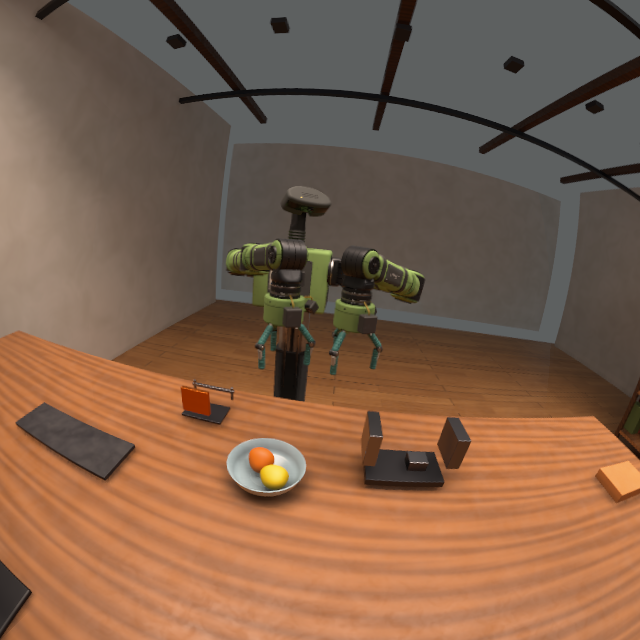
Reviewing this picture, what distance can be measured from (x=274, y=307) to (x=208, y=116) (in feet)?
15.397

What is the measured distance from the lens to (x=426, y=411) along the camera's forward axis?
8.156 feet

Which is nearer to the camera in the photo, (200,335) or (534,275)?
(200,335)

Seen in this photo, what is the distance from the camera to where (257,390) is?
2576 mm

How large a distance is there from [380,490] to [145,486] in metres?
0.545

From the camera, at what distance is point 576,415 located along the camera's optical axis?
2348 millimetres

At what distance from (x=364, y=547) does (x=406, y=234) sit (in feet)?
20.098

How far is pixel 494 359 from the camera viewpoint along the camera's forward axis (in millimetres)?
3930

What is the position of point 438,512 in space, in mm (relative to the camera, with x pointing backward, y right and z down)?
(-534, 270, 439)

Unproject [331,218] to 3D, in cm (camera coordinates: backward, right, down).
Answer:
(-592.8, 24.1, -213.1)

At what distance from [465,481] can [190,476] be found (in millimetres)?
688

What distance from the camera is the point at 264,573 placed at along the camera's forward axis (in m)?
0.375

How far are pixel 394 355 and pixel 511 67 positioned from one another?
3.503 metres

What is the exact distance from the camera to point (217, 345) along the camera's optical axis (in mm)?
3435

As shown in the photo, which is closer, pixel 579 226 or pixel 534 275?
pixel 579 226

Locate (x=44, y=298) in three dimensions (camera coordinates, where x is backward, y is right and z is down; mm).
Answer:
(-1645, -2241, -175)

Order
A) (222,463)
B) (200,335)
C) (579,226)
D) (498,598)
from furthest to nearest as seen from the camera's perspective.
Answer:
(579,226) → (200,335) → (222,463) → (498,598)

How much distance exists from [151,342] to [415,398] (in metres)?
3.103

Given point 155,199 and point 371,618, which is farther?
point 155,199

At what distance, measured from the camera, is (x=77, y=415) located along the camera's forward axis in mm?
651

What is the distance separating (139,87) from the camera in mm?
2015

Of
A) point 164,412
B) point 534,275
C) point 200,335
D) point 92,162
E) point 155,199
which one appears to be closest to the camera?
point 164,412

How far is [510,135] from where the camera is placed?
2.792 m
